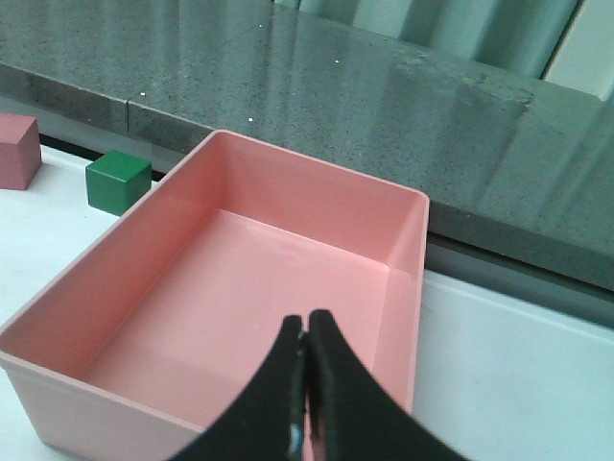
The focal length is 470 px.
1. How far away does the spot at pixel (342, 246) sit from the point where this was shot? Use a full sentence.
In this image, the depth of the spot at pixel (342, 246) is roughly 54.6 cm.
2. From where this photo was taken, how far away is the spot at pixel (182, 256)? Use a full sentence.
The distance from the camera to the spot at pixel (182, 256) comes out to 48.1 cm.
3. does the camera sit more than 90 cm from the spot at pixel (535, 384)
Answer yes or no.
no
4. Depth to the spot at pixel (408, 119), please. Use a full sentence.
From the lens, the spot at pixel (408, 119) is about 67.1 cm away.
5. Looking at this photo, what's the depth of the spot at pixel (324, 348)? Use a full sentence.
In this image, the depth of the spot at pixel (324, 348) is roughly 9.3 cm.
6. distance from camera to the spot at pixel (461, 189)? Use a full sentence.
In camera coordinates, the spot at pixel (461, 189) has a depth of 53.7 cm.
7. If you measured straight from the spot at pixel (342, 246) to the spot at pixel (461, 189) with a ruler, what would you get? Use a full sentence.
In the real scene, the spot at pixel (342, 246) and the spot at pixel (461, 189) are separated by 15.0 cm, point to point.
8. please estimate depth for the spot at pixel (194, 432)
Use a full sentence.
The distance between the lens and the spot at pixel (194, 432) is 24.8 cm.
